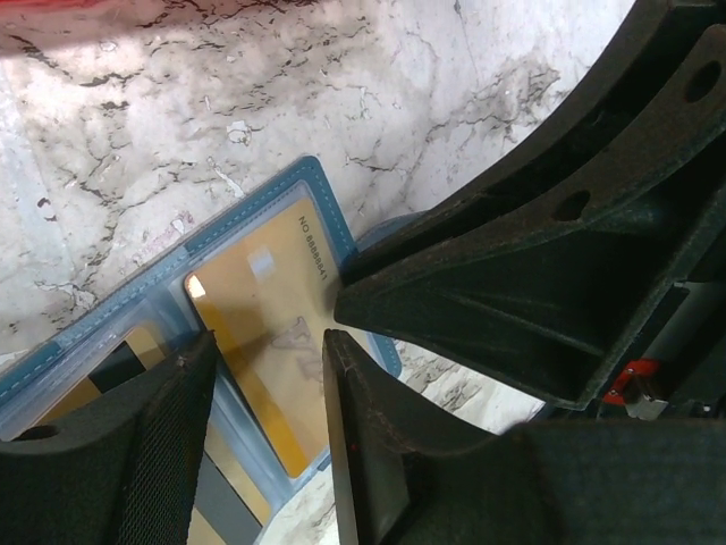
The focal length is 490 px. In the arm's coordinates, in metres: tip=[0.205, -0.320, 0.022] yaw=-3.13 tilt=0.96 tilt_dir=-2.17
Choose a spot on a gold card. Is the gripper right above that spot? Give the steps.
Gold card: pixel (261, 290)
Spot straight below the gripper: (240, 330)
Offset right in the picture ≈ 0.008 m
Offset up in the picture ≈ 0.013 m
Picture right, in the arm's axes = (cos(yaw), sin(yaw)) = (cos(-3.13), sin(-3.13)) = (-1.000, -0.012)
Picture up, in the arm's axes = (-sin(yaw), cos(yaw)) = (0.012, -1.000)
Move = offset right · picture right + offset up · picture up = 0.008 · (-1.000, -0.012) + 0.013 · (0.012, -1.000) = (-0.008, -0.013) m
Target = tip + move = (0.205, -0.320) + (-0.008, -0.013) = (0.197, -0.333) m
Distance to move = √((-0.008)² + (-0.013)²) = 0.015 m
Lined up (within 0.02 m)? 0.015 < 0.02, so yes
